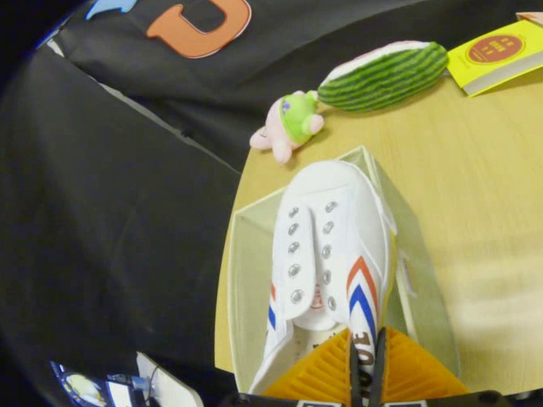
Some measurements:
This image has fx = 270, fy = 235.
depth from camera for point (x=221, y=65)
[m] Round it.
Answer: 0.77 metres.
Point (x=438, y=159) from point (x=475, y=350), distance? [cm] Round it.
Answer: 35 centimetres.
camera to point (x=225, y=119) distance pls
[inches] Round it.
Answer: 38 inches.
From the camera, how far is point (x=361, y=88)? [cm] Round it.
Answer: 48 centimetres.
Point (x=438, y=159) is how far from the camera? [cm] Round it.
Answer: 38 centimetres.
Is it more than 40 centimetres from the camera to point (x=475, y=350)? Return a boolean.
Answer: False
